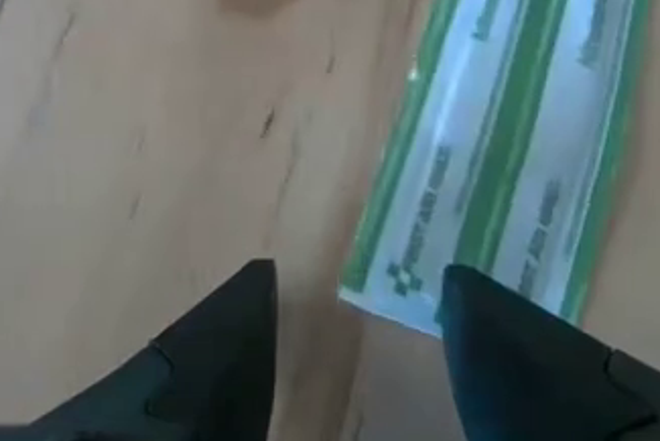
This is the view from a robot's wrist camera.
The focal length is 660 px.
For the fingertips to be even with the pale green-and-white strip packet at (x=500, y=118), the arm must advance 2.2 cm.
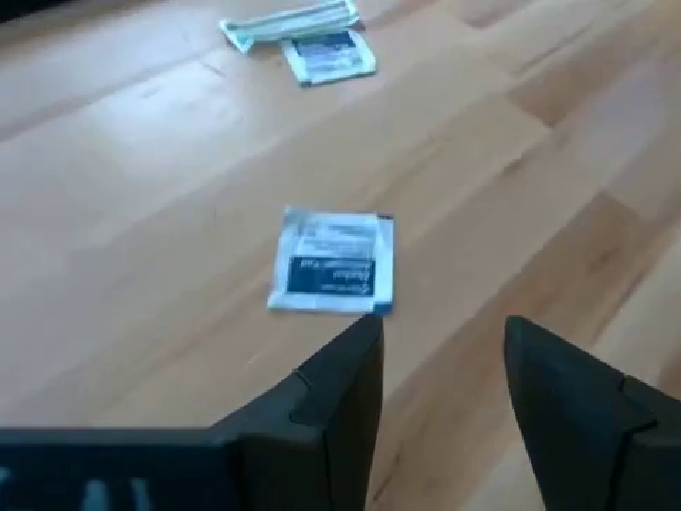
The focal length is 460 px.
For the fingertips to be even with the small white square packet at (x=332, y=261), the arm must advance 9.6 cm.
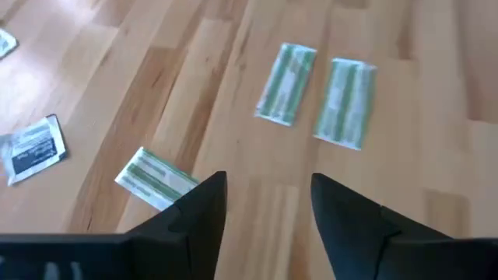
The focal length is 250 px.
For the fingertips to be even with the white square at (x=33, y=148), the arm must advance 11.2 cm.
